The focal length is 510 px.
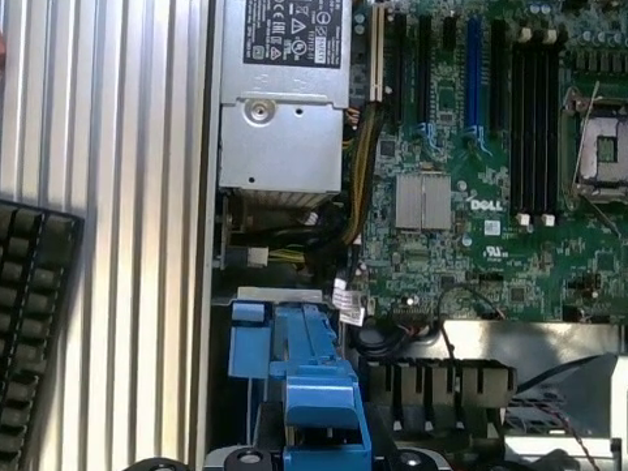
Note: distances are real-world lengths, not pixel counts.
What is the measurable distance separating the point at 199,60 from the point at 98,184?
0.135 meters

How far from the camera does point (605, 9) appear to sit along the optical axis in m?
0.434

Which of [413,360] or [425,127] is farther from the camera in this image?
[425,127]

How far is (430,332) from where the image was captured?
0.424 m

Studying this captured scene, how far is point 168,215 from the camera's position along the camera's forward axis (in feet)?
1.382

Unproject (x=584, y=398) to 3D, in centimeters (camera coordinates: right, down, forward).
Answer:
(18.7, 11.3, 37.1)

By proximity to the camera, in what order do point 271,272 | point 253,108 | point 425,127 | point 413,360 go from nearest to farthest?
point 253,108 < point 271,272 < point 413,360 < point 425,127

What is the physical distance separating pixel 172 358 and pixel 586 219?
1.176 feet

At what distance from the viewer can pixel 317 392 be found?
115 millimetres

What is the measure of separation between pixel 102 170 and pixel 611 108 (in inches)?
16.74

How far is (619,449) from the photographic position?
34.7 centimetres

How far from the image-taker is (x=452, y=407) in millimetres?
341

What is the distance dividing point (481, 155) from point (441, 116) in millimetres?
46

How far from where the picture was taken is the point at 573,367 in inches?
15.26

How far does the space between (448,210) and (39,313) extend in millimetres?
325

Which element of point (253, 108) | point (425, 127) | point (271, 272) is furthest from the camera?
point (425, 127)

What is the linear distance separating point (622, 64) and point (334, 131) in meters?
0.312

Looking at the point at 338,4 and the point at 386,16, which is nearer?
the point at 338,4

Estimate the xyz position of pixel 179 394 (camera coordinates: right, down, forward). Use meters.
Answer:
(-0.111, 0.131, 0.420)

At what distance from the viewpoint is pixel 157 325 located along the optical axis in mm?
419

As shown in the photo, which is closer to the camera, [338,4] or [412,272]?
[338,4]

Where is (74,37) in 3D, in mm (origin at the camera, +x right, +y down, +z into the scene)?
(-202, -168, 414)

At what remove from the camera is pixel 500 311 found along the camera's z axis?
40.8 cm
